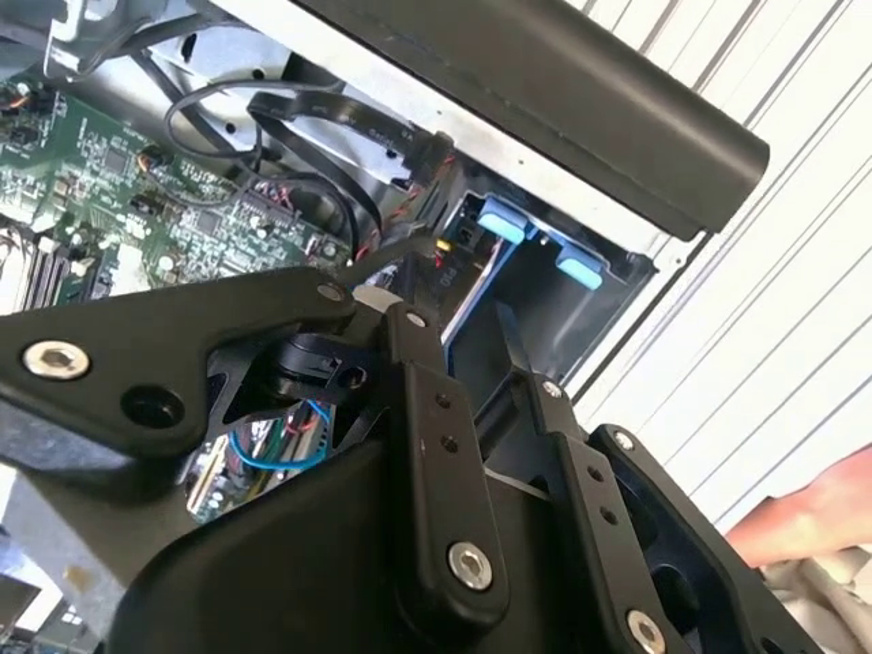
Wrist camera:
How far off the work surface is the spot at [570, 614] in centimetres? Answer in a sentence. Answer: Relative to the work surface, the height of the spot at [570, 614] is 27.9 cm.
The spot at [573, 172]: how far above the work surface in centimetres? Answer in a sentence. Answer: The spot at [573, 172] is 15.9 cm above the work surface.
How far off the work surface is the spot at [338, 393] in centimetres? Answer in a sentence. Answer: Relative to the work surface, the height of the spot at [338, 393] is 23.6 cm.
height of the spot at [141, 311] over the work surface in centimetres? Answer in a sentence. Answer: The spot at [141, 311] is 25.6 cm above the work surface.
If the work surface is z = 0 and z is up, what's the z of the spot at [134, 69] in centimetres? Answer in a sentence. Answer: Measured up from the work surface, the spot at [134, 69] is at 0.0 cm.
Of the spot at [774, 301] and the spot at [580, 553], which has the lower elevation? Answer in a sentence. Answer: The one that's lower is the spot at [774, 301].
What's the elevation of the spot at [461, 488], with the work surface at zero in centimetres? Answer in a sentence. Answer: Relative to the work surface, the height of the spot at [461, 488] is 26.9 cm.
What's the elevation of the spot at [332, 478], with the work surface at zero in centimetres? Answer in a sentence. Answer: Relative to the work surface, the height of the spot at [332, 478] is 26.8 cm.
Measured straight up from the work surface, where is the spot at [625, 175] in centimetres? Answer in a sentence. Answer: Relative to the work surface, the height of the spot at [625, 175] is 16.0 cm.
